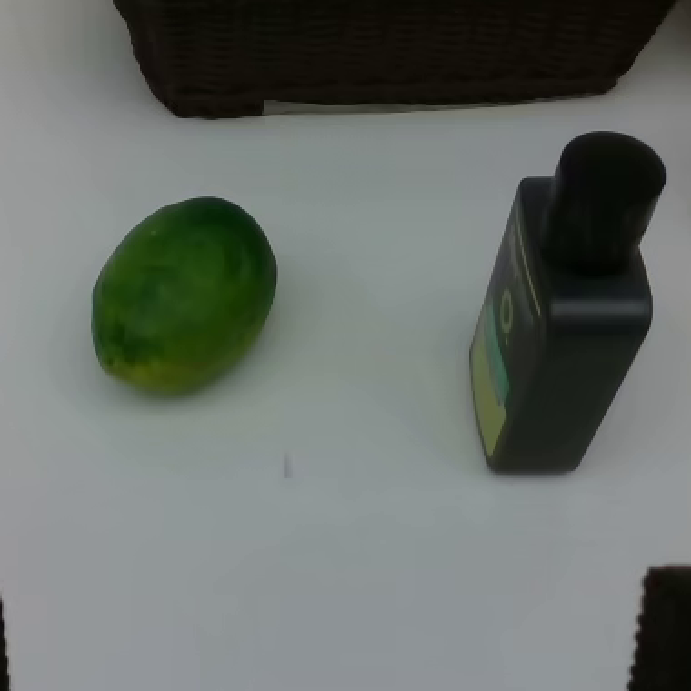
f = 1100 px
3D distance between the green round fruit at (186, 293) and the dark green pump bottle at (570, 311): 0.13 metres
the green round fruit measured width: 0.06 metres
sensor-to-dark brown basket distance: 0.48 metres
